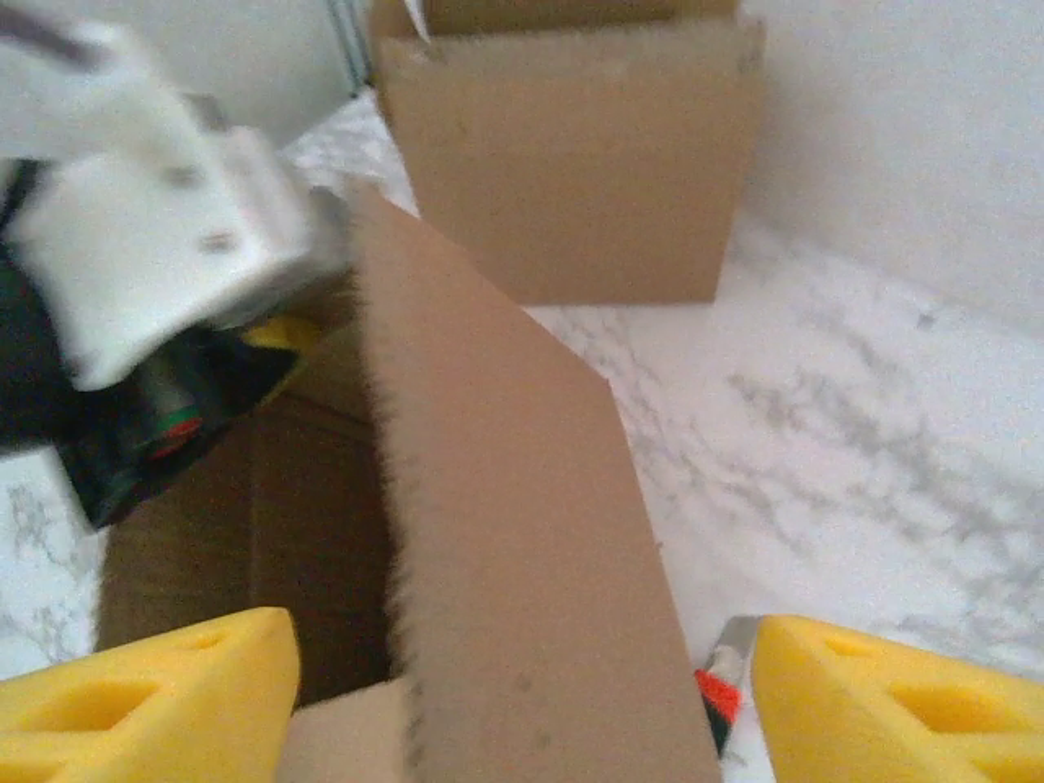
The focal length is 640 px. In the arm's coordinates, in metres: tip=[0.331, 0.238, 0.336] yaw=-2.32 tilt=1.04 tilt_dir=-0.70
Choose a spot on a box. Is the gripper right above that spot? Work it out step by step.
Box: pixel (575, 134)
Spot straight below the gripper: below the image
Error right in the image ≈ 0.019 m
Error up in the image ≈ 0.345 m
Image right, in the arm's axes = (cos(yaw), sin(yaw)) = (cos(-2.32), sin(-2.32)) = (-0.681, -0.732)
Image up, in the arm's axes = (-sin(yaw), cos(yaw)) = (0.732, -0.681)
Move = error right × image right + error up × image up = 0.019 × (-0.681, -0.732) + 0.345 × (0.732, -0.681) = (0.240, -0.249) m
Goal = tip + move = (0.331, 0.238) + (0.240, -0.249) = (0.571, -0.011) m
Distance to move = √(0.240² + (-0.249)²) = 0.346 m
Lined up (within 0.02 m)? 0.346 ≥ 0.02, so no
